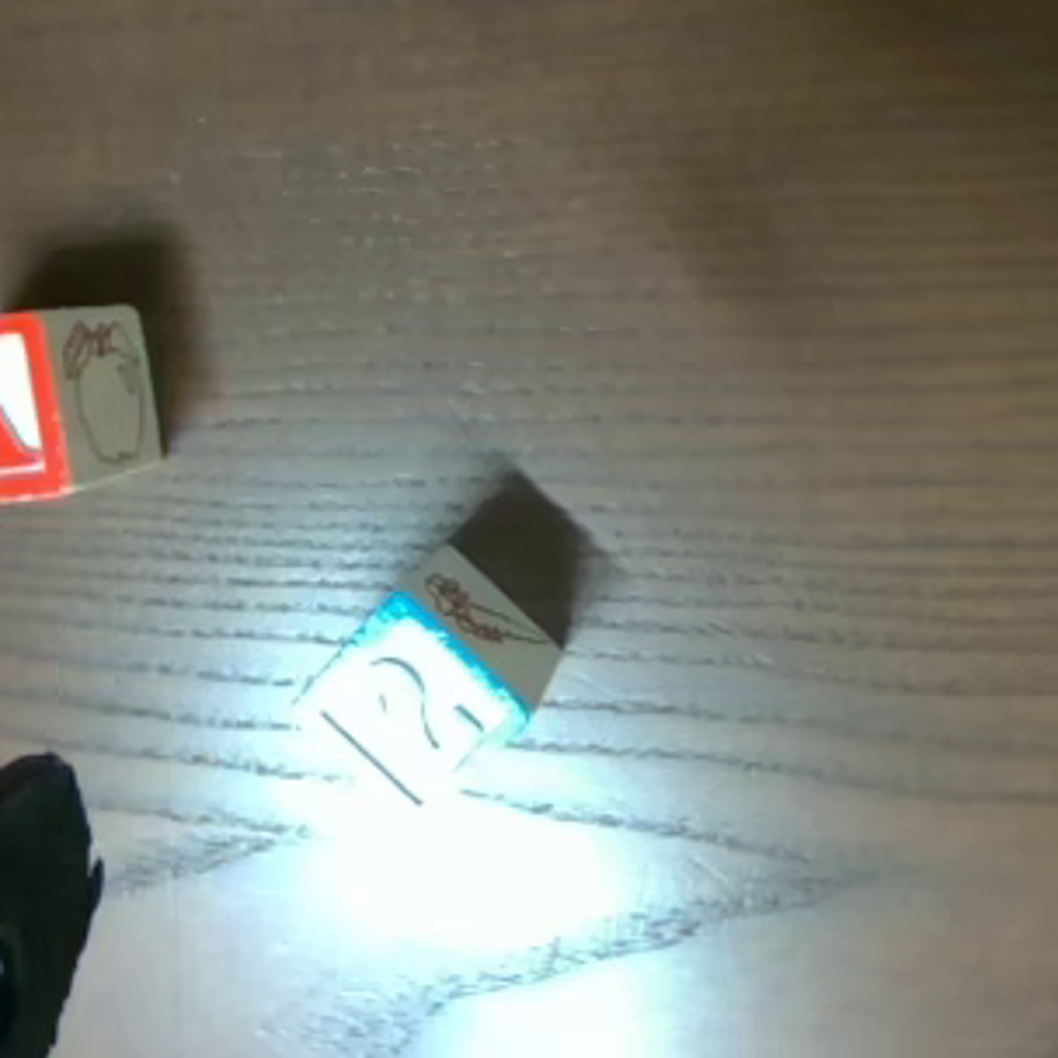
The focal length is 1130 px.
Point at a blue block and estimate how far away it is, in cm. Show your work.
Pixel: (436, 659)
Opposite edges: (360, 761), (514, 600)
Size in the image = √((514 − 360)² + (761 − 600)²) = 223 px
Real size ≈ 3.7 cm
Depth = focal length × real size / size in the image = 1130 × 3.7 / 223 = 18.7 cm
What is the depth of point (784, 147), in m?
0.19
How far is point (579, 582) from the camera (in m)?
0.20
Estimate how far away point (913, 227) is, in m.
0.19
